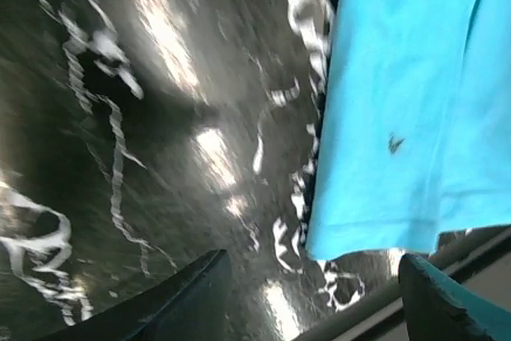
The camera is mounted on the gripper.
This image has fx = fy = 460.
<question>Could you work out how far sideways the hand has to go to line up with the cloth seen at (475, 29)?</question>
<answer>right by 9 centimetres</answer>
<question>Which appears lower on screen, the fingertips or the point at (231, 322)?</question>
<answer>the point at (231, 322)</answer>
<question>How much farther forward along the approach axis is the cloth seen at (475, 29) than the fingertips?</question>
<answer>roughly 17 centimetres</answer>
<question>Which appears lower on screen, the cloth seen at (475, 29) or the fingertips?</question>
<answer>the fingertips</answer>
